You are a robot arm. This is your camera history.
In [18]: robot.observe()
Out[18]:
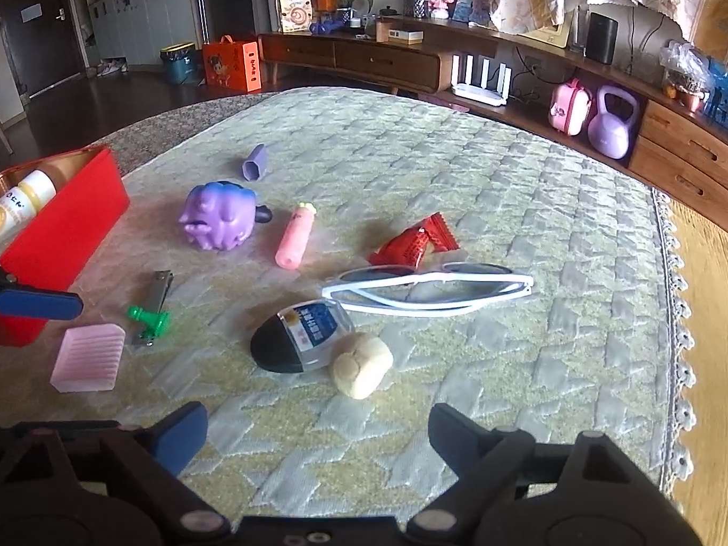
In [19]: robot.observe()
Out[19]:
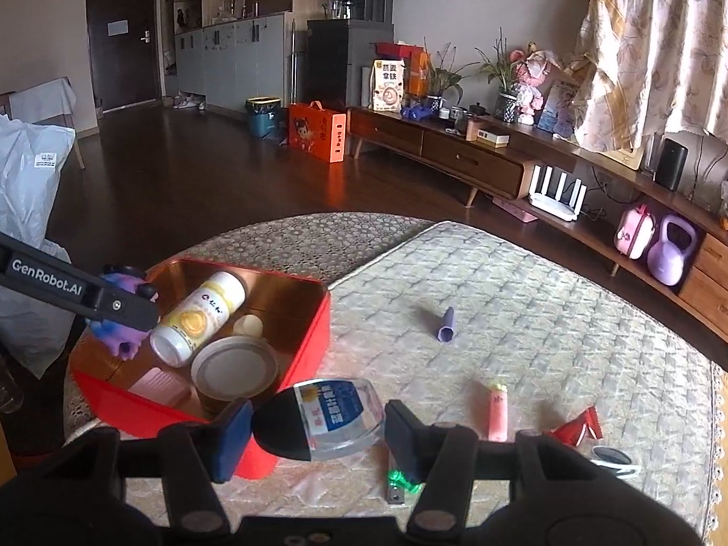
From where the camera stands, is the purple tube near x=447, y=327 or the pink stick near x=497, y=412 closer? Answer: the pink stick
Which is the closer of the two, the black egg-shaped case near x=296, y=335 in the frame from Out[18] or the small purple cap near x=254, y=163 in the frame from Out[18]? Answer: the black egg-shaped case
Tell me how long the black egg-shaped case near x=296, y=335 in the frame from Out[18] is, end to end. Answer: 55 mm
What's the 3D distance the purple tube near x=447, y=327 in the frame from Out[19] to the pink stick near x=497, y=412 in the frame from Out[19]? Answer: 109 mm
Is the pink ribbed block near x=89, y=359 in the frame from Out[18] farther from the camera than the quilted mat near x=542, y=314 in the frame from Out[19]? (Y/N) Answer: N
